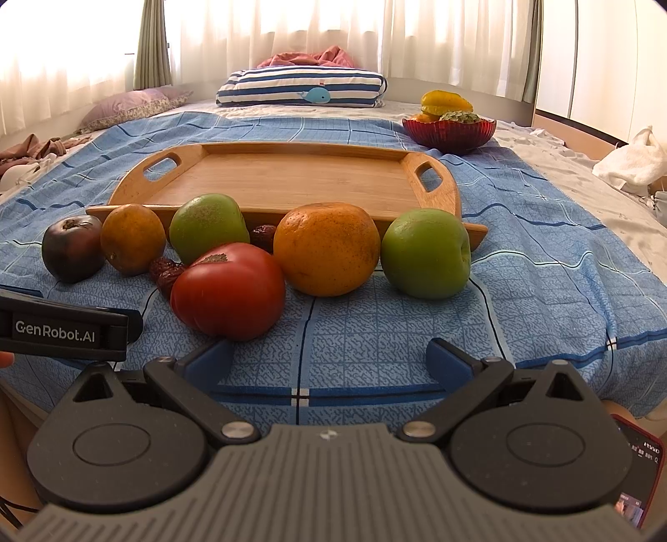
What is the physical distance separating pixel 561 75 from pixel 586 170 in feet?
2.619

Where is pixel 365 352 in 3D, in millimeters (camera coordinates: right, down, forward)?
(18, 43, 150)

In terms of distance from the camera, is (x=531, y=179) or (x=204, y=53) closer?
(x=531, y=179)

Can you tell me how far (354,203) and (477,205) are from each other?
0.151 metres

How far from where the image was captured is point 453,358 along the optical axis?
4.05 inches

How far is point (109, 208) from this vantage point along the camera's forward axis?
0.236 metres

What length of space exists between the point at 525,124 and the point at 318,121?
1538 mm

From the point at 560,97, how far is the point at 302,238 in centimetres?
158.3

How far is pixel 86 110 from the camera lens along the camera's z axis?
41.73 inches

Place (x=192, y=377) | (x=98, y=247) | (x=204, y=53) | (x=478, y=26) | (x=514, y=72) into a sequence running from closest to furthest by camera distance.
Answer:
(x=192, y=377) < (x=98, y=247) < (x=478, y=26) < (x=514, y=72) < (x=204, y=53)

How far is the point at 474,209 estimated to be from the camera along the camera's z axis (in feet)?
1.066

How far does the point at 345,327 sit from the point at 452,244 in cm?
7.7

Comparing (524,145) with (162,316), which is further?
(524,145)

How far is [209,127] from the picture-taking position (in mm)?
653

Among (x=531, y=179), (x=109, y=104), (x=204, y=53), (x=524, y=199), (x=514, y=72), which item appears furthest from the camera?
(x=204, y=53)

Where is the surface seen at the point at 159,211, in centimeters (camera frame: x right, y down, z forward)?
(-14.0, -4.4, 22.7)

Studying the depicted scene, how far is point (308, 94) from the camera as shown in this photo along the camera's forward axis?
1089 mm

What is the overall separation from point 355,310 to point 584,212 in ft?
1.277

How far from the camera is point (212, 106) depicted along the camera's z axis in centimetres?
122.8

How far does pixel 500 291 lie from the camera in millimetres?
177

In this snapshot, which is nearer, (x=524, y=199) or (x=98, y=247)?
(x=98, y=247)

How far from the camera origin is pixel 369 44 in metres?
1.400

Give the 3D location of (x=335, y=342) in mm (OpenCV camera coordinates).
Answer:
(3, 39, 154)
